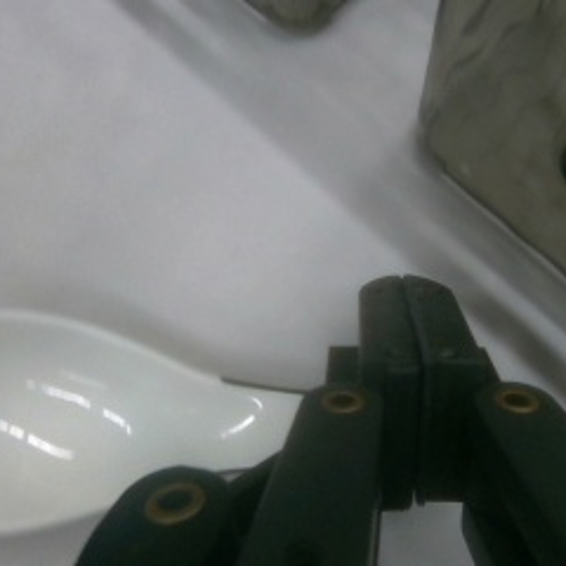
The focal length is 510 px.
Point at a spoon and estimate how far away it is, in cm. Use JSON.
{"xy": [24, 411], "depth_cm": 9.3}
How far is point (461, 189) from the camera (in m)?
0.128
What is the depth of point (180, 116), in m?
0.134
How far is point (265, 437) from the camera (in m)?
0.093
